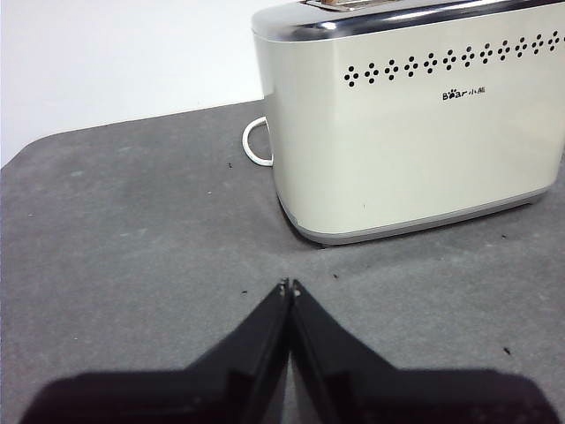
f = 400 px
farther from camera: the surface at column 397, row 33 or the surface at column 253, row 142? The surface at column 253, row 142
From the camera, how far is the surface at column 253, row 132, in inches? About 24.1 in
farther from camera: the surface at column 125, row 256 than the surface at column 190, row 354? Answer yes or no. Yes
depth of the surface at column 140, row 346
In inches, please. About 11.1 in
